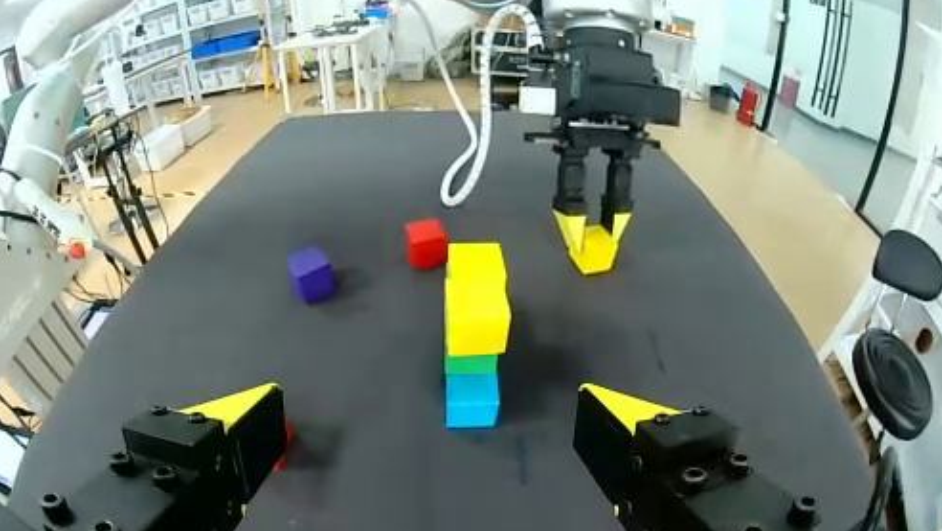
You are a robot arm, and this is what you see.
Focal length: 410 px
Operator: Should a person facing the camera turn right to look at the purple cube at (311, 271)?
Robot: yes
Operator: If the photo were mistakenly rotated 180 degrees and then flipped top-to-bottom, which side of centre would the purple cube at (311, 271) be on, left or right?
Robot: right
